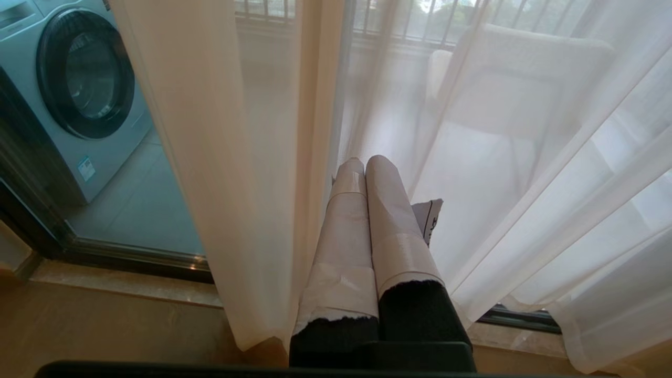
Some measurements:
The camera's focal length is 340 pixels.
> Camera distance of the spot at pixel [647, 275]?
About 80.3 cm.
